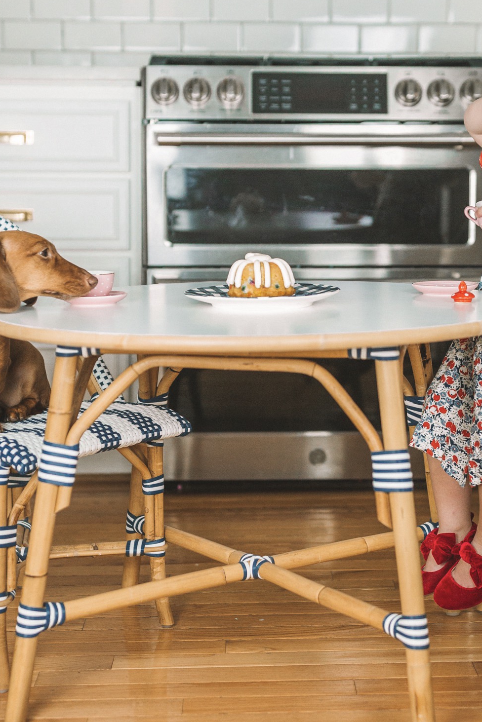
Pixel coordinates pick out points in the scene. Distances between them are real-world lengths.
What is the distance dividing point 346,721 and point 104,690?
0.40 metres

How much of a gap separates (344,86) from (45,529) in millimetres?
1660

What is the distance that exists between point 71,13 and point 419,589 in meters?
2.45

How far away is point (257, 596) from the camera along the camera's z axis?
2.15 m

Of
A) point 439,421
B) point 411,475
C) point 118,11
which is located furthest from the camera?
point 118,11

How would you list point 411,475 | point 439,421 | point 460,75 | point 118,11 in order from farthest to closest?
point 118,11 → point 460,75 → point 439,421 → point 411,475

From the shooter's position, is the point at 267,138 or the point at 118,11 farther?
the point at 118,11

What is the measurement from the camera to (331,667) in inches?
72.3

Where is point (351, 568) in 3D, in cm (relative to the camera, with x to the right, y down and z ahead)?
(23, 43, 228)

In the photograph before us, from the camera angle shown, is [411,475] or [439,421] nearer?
[411,475]

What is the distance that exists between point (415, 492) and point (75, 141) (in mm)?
1329

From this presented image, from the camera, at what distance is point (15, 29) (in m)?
3.39

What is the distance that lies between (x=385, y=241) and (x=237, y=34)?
960 mm

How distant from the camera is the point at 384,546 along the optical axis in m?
1.75

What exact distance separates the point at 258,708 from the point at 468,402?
64cm

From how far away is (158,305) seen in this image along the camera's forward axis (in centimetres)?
171

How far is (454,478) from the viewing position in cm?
188

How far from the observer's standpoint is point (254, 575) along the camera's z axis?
172 centimetres

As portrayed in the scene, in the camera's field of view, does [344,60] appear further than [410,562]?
Yes

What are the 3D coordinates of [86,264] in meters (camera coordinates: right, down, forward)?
(-0.42, -0.26, 2.93)

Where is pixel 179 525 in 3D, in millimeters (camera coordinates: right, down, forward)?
(-144, 389, 2601)

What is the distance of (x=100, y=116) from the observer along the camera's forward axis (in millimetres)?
2832

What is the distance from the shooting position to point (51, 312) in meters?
1.68
